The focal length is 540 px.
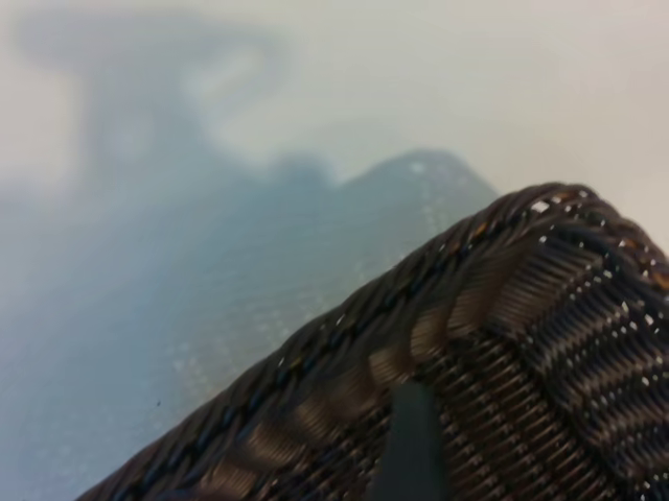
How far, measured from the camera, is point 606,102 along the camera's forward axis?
11.17 inches

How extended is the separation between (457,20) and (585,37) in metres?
0.07

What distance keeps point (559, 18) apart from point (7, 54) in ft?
0.92

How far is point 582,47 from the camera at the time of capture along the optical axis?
0.29 m

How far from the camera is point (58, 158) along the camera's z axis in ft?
0.85

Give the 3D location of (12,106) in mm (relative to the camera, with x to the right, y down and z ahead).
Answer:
(-158, -63, 262)

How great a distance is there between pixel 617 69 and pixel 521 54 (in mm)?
52

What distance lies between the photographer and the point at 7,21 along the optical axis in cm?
26.7

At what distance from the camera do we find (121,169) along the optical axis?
26.2cm

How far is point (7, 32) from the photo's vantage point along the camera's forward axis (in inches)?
10.49

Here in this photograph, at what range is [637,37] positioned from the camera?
29.1cm

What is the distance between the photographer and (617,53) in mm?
288

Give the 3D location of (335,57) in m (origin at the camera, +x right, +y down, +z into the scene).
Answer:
(-0.003, -0.091, 0.276)

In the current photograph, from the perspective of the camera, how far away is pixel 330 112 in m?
0.27

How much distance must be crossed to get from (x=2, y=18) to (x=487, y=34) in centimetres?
24.3

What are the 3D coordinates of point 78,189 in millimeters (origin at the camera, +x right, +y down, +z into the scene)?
(-125, -23, 259)
